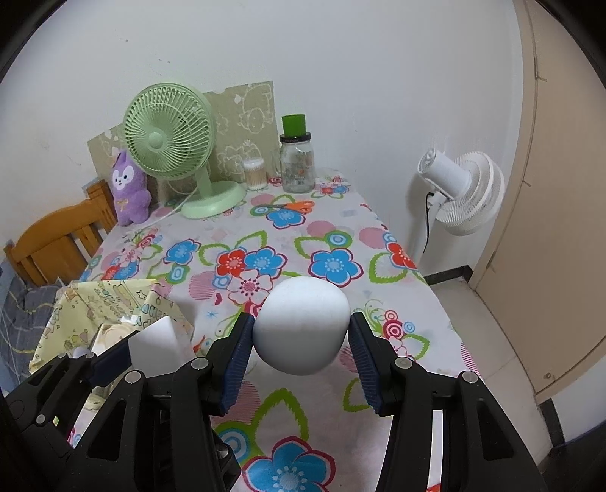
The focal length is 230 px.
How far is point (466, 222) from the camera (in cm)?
52.6
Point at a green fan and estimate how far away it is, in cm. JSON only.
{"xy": [169, 120], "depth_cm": 31.2}
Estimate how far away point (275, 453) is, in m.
0.163
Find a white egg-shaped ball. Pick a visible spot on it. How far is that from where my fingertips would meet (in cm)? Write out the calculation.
Where the fingertips would meet: at (302, 323), depth: about 12.9 cm
White egg-shaped ball: at (302, 323), depth: about 11.0 cm
Forward = object depth - fingertip depth = 11.0 - 12.9 = -1.9 cm
Right of the fingertips: about -0.1 cm
Down from the fingertips: about -0.5 cm
Straight-line distance = sqrt(forward^2 + right^2 + down^2) = sqrt((-1.9)^2 + (-0.1)^2 + (-0.5)^2) = 2.0 cm
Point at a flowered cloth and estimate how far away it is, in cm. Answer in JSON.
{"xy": [308, 434], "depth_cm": 17.8}
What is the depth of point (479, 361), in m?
0.809
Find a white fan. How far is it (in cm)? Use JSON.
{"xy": [468, 185], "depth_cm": 52.4}
